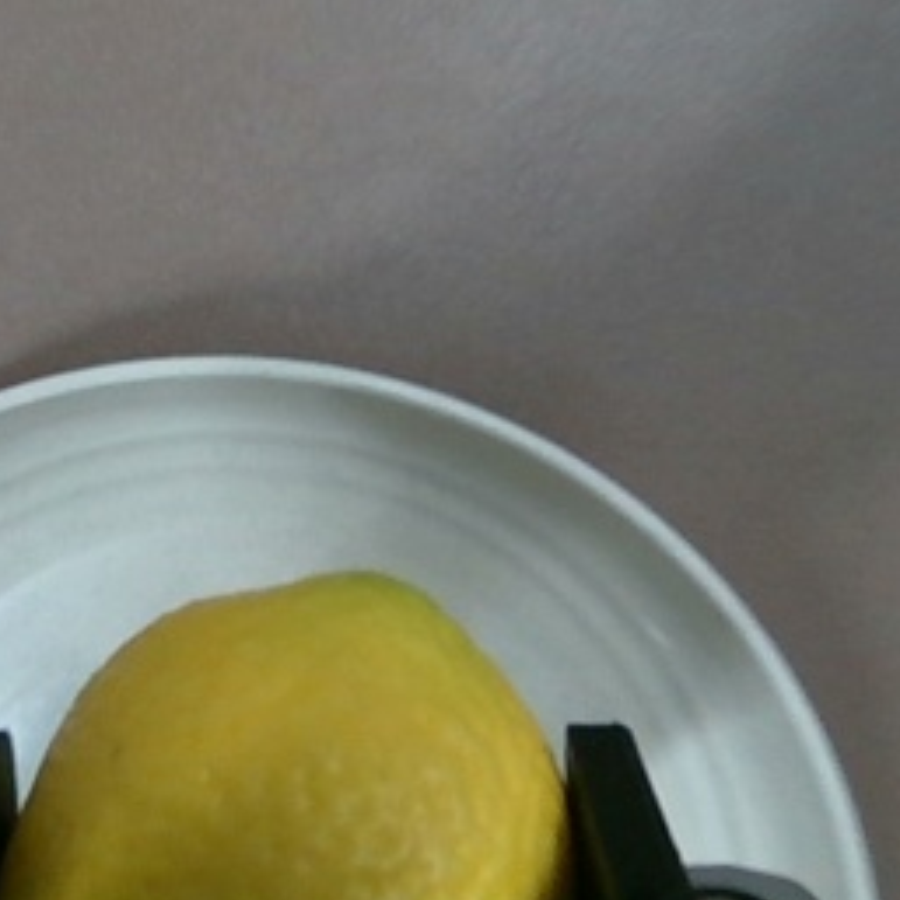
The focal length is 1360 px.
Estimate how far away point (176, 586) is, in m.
0.214
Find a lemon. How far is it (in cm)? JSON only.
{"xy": [288, 898], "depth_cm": 11.5}
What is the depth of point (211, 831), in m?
0.119
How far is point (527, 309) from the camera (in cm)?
22.4
